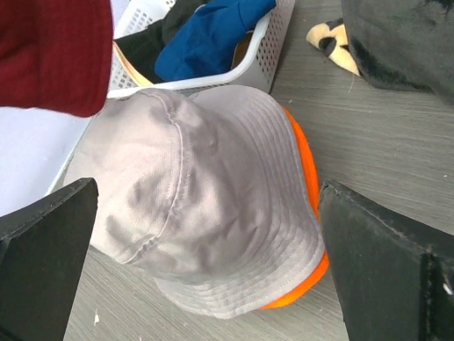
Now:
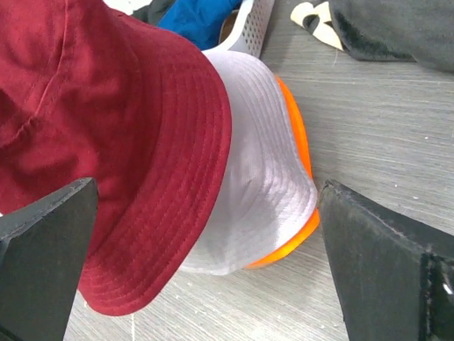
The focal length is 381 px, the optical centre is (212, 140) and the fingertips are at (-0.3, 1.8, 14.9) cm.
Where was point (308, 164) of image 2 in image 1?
[317, 202]
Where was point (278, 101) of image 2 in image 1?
[289, 140]
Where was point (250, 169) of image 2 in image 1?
[256, 214]
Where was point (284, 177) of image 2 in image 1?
[292, 224]
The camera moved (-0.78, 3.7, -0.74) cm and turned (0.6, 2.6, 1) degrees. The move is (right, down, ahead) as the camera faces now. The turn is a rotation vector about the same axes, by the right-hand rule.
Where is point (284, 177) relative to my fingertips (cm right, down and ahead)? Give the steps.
Match in image 1: (292, 224)
Lens distortion: small
Without the rotation = (292, 224) rotated by (-0.6, -2.6, -1) degrees = (276, 226)
Parallax in y = 226 − 177 = 49 px
Pixels from centre = 226 − 140 = 86 px
Depth = (focal length × move down − pixels from centre × move ahead) / parallax = (381 × 3.7 − 86 × (-0.74)) / 49 = (1409.7 − (-63.64)) / 49 = 1473.34 / 49 = 30.1 cm
Right of the camera = (x − centre x) × depth / focal length = (284 − 212) × 30.1 / 381 = 5.7 cm
Down from the camera = (y − centre y) × depth / focal length = (177 − 140) × 30.1 / 381 = 2.9 cm
From the fingertips = (right, down, depth) − fingertips = (5.7, 2.9, 30.1) − (-0.3, 1.8, 14.9) = (6.0, 1.1, 15.2) cm
Between the fingers? no
